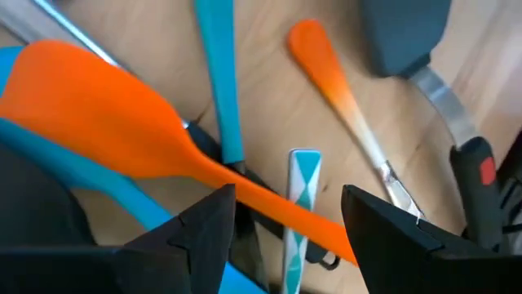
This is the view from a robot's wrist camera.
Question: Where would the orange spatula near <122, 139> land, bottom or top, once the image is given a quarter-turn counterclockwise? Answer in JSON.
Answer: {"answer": "bottom"}

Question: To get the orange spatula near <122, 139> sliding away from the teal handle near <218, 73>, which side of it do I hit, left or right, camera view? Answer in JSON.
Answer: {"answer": "right"}

